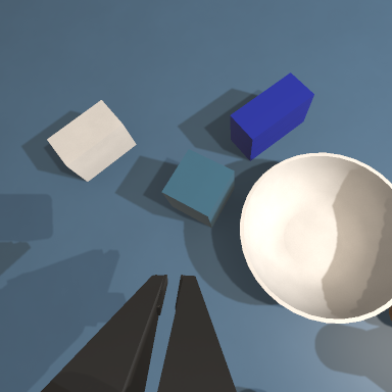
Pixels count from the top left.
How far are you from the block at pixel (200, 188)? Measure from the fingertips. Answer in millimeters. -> 113 mm
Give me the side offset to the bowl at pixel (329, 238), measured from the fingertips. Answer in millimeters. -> right: 123 mm
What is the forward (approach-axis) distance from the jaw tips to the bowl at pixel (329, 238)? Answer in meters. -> 0.116 m
